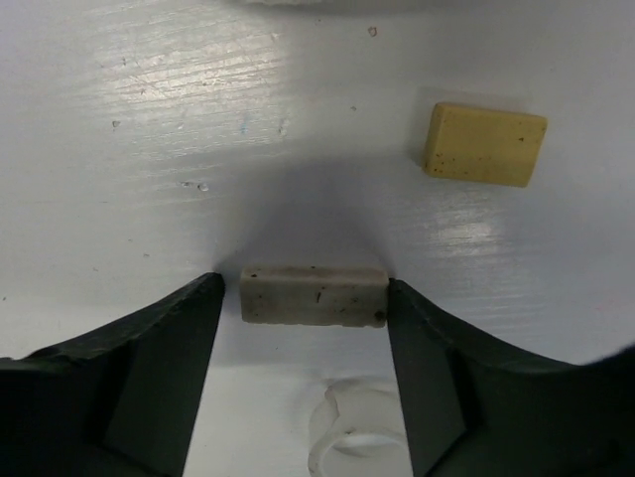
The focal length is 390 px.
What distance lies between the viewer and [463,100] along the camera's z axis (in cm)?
12.4

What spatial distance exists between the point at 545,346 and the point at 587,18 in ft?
0.40

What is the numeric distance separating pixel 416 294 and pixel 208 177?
0.262 ft

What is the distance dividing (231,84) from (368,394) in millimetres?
136

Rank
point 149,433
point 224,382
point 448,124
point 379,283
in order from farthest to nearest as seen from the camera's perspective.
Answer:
1. point 224,382
2. point 379,283
3. point 448,124
4. point 149,433

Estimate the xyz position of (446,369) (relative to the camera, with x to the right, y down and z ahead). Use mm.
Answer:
(26, 25, 77)

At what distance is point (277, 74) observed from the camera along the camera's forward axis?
0.399 feet

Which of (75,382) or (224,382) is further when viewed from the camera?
(224,382)

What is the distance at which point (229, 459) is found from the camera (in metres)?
0.19

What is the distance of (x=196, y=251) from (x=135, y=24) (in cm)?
7.6

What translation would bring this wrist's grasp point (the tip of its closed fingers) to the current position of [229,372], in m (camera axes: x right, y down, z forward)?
(-0.032, 0.040, 0.020)

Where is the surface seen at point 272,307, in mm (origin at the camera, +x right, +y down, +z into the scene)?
(-17, 24, 144)

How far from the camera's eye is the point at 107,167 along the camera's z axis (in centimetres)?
13.4

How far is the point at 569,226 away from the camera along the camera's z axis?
5.53 inches

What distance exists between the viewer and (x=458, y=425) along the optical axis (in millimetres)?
71

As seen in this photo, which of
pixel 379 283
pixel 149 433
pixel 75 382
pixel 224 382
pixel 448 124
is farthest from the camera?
pixel 224 382

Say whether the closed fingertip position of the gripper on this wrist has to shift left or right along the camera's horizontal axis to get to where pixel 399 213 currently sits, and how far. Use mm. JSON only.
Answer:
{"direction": "right", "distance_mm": 35}

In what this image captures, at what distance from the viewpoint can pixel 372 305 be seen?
0.14 metres

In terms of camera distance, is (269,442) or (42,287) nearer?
(42,287)

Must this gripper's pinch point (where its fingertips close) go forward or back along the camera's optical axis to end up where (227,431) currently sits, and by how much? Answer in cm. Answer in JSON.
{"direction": "forward", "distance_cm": 3.5}

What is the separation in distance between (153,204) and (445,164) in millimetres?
101

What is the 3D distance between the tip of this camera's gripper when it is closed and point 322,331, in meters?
0.02

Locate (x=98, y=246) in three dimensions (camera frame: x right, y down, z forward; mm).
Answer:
(-83, 2, 146)

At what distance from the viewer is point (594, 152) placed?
0.13m

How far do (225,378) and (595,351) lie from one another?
0.16m

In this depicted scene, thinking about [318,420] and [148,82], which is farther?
[318,420]

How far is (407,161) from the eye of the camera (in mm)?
132
